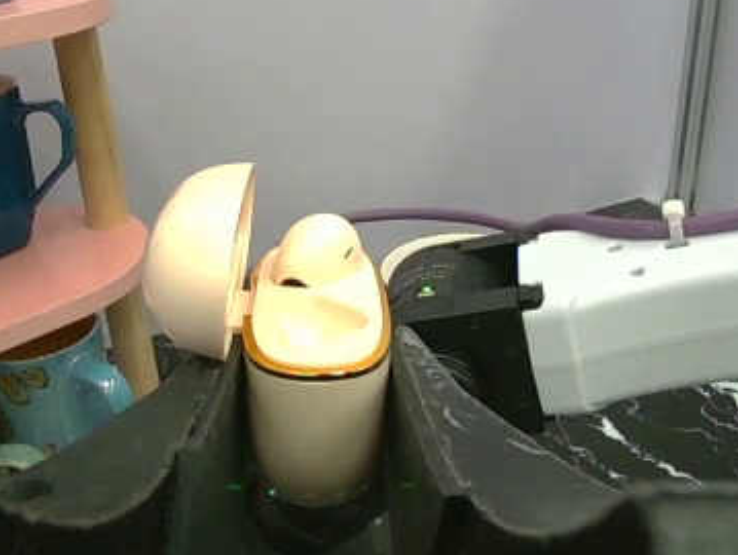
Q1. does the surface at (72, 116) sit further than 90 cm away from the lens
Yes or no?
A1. no

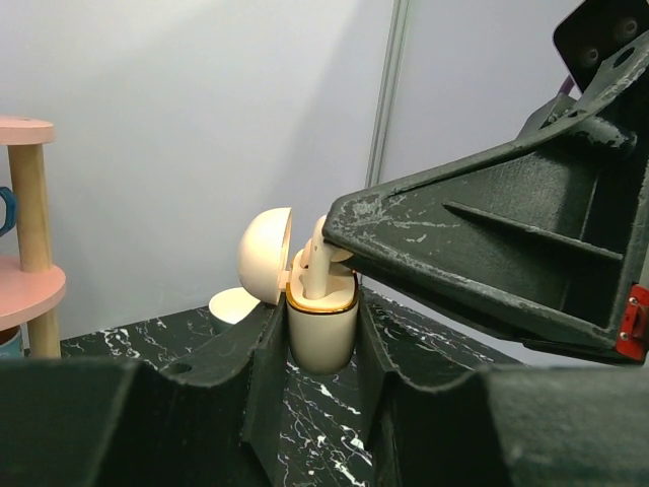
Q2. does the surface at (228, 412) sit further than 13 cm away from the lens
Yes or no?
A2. no

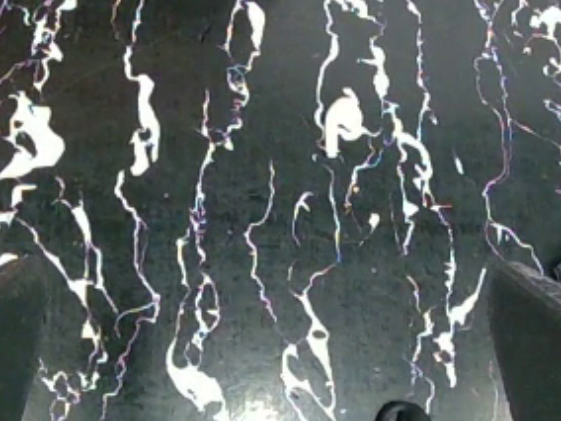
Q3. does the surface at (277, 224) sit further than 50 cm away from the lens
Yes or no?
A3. no

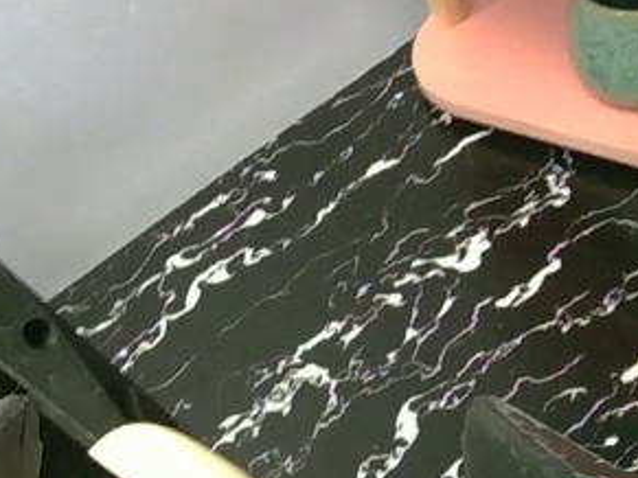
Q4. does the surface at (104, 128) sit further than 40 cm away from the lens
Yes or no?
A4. yes

